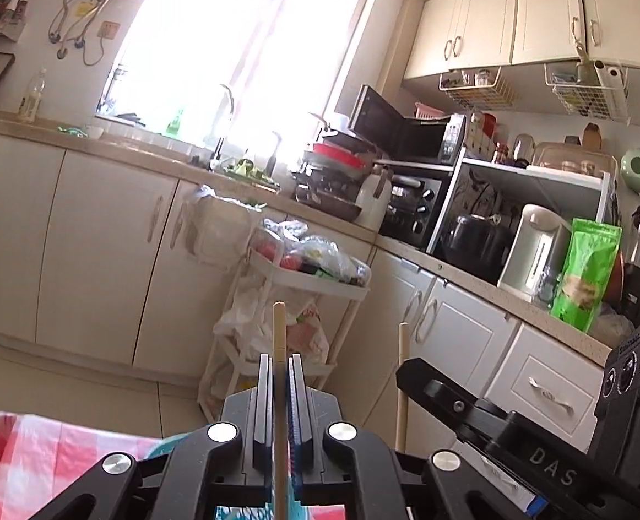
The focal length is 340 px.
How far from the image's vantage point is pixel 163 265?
974 millimetres

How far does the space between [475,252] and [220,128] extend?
122.4 cm

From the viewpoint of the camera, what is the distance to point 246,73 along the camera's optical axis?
148.9 cm

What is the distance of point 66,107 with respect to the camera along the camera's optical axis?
3.470 ft

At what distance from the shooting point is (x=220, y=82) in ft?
4.374

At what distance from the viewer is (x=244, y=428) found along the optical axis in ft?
0.265

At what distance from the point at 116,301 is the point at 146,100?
967 mm

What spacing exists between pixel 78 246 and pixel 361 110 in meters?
1.265

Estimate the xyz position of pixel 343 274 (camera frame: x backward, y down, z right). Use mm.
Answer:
(-939, 38, 67)

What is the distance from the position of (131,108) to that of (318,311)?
1231 mm

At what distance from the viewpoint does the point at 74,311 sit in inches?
34.63

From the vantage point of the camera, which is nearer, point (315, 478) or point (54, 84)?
point (315, 478)

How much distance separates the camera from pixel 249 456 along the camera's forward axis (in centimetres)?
7.2

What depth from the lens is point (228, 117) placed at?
1456 mm

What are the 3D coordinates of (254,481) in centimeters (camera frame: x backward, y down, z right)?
(-6.4, 5.0, -1.3)

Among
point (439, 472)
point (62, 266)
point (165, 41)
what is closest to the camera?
point (439, 472)

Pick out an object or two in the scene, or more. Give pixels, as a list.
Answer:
- beige counter [139,150]
- pale wooden chopstick [280,472]

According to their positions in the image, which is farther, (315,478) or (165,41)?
(165,41)
